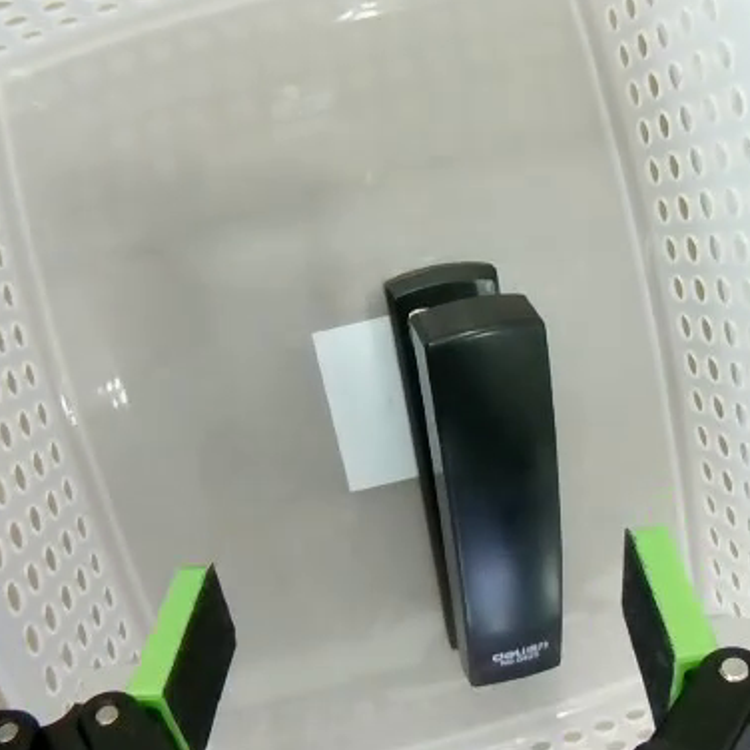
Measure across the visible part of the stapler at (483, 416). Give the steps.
Real span ~ 12.1 cm
Edge pixels: (456, 264), (531, 674)
Span in pixels = sqrt((531 - 456)**2 + (674 - 264)**2) = 417 px
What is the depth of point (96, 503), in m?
0.207
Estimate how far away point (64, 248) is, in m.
0.200
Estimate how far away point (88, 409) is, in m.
0.207
